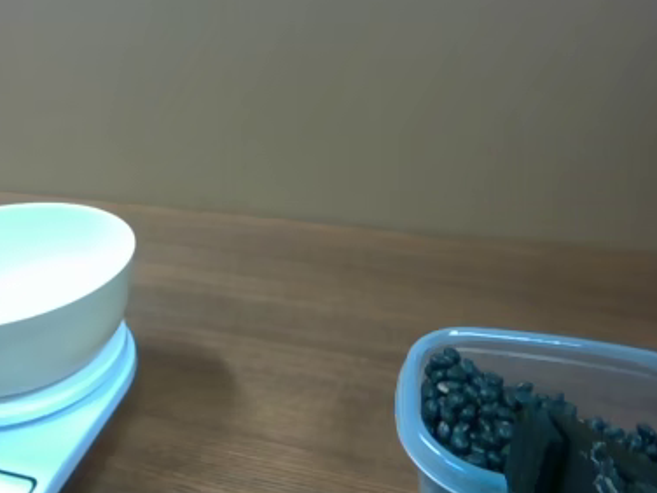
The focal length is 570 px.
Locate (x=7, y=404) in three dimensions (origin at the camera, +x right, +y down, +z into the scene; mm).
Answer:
(-180, 89, 299)

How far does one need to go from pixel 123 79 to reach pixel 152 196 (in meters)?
0.143

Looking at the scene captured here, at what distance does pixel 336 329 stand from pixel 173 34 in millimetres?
357

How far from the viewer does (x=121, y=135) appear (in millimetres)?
639

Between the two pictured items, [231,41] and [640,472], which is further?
[231,41]

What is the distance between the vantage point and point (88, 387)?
1.069 feet

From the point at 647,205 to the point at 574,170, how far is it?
0.252 ft

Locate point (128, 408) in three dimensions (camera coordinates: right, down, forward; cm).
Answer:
(-13.2, 10.7, 36.3)

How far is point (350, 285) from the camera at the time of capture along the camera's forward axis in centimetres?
52.2

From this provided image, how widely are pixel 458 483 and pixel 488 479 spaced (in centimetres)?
1.2

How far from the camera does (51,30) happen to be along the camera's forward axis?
594mm

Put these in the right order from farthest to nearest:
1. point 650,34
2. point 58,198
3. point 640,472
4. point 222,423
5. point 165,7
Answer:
point 58,198 → point 165,7 → point 650,34 → point 222,423 → point 640,472

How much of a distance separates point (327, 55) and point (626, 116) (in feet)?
0.928

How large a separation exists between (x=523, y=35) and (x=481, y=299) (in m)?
0.243

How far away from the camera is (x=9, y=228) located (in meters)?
0.390

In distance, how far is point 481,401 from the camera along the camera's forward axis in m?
0.292

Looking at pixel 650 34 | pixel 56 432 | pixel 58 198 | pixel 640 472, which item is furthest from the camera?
pixel 58 198

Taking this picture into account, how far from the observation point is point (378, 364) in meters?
0.422

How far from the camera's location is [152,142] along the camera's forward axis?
0.637m

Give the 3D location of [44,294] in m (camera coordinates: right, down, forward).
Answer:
(-0.205, 0.035, 0.387)

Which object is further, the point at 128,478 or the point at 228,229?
the point at 228,229

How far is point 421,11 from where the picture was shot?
53.7cm

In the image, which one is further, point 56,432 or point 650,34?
point 650,34
